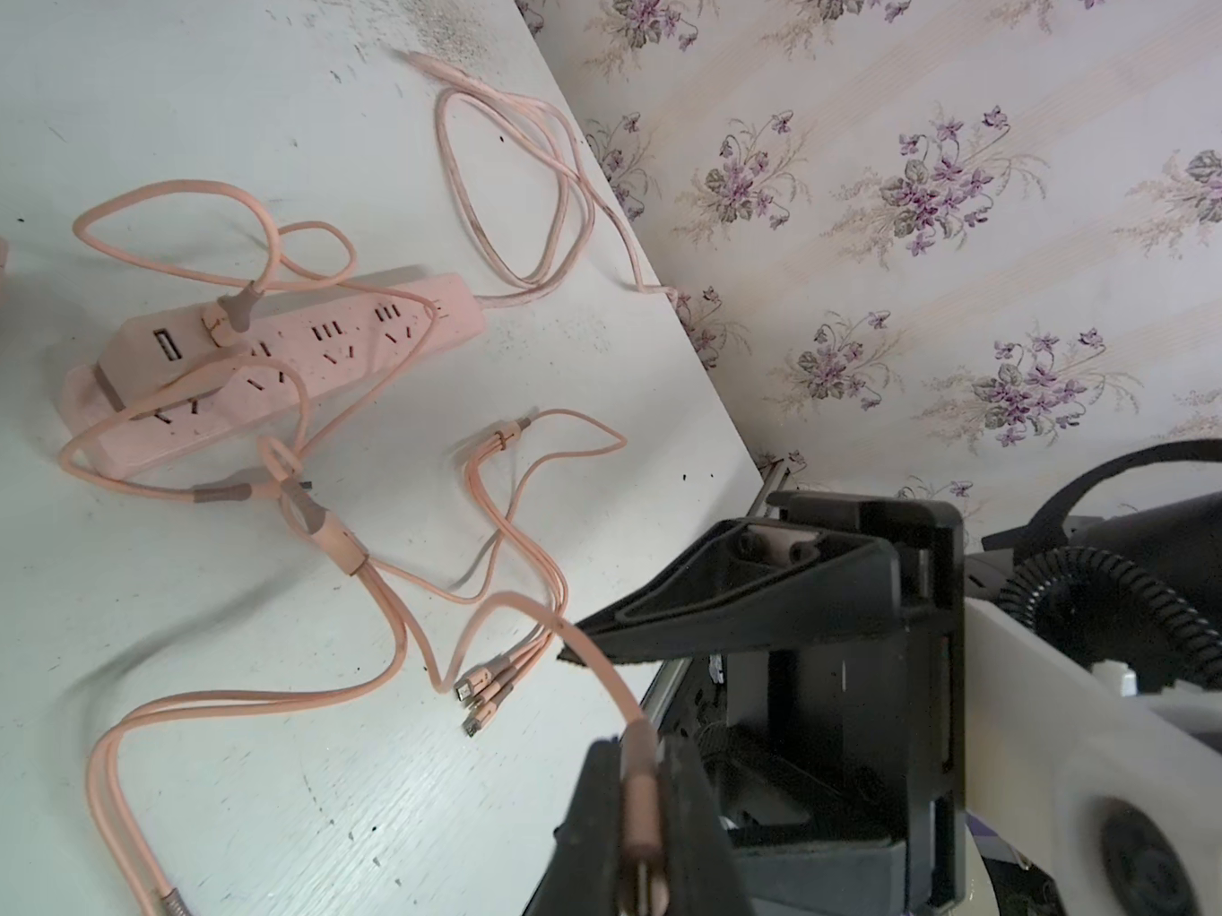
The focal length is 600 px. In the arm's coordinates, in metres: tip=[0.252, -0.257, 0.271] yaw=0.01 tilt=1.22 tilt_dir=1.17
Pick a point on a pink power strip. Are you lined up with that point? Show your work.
Pink power strip: pixel (280, 365)
Spot straight below the gripper: (168, 818)
Offset right in the picture ≈ -0.026 m (as if seen from straight overhead; perspective puts the point's pixel right of the landing spot)
Offset up in the picture ≈ 0.181 m
Picture right, in the arm's axes = (cos(yaw), sin(yaw)) = (cos(0.01), sin(0.01)) = (1.000, 0.010)
Picture up, in the arm's axes = (-sin(yaw), cos(yaw)) = (-0.010, 1.000)
Move = offset right × picture right + offset up × picture up = -0.026 × (1.000, 0.010) + 0.181 × (-0.010, 1.000) = (-0.028, 0.181) m
New position = tip + move = (0.252, -0.257) + (-0.028, 0.181) = (0.224, -0.076) m
Distance to move = √((-0.028)² + 0.181²) = 0.183 m
Lined up (within 0.02 m)? 0.183 ≥ 0.02, so no
